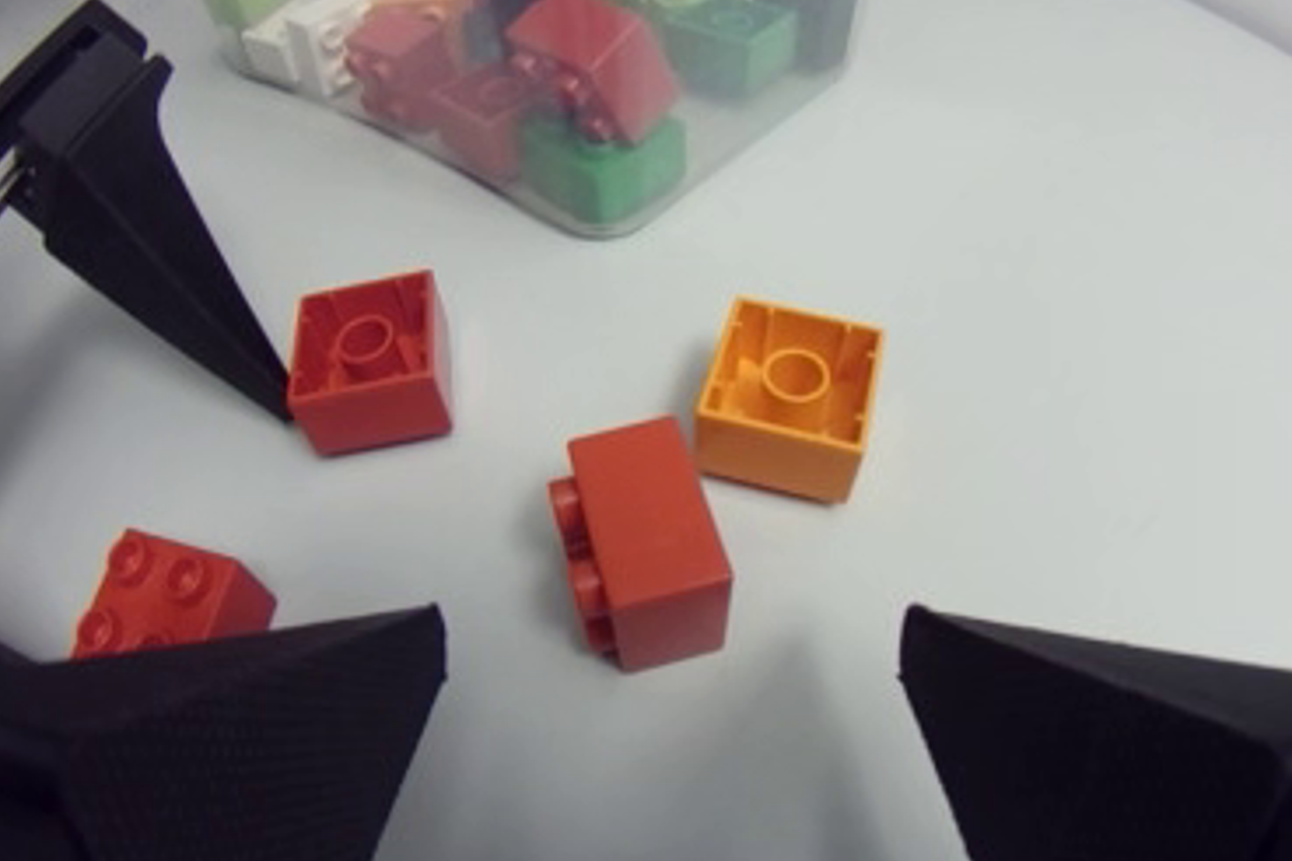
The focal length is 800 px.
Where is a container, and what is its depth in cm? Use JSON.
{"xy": [561, 1], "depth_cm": 14.6}
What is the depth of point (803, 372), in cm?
15.7
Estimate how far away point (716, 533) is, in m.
0.121
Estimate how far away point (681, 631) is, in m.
0.128
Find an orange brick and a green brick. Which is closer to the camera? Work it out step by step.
Orange brick: pixel (789, 390), depth ≈ 16.0 cm
Green brick: pixel (600, 180), depth ≈ 18.8 cm
Comparison: 16.0 < 18.8
Answer: orange brick
